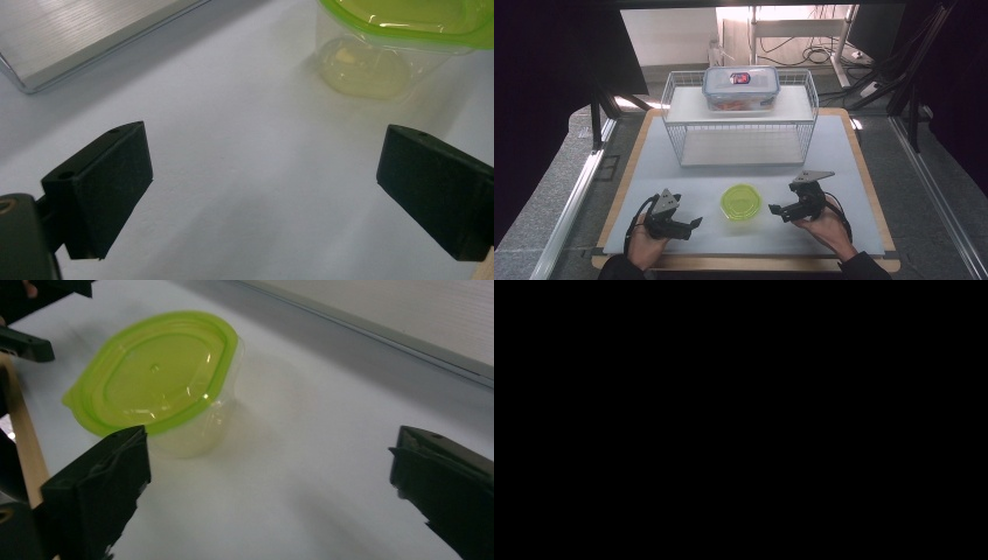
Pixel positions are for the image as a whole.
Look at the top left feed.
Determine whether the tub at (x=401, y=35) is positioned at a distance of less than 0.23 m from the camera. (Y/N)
Y

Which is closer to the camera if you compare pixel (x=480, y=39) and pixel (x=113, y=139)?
pixel (x=113, y=139)

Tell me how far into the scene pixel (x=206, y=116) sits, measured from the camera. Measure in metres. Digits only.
0.172

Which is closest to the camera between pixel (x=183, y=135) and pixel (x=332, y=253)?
pixel (x=332, y=253)

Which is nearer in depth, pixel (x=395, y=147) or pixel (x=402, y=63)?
pixel (x=395, y=147)

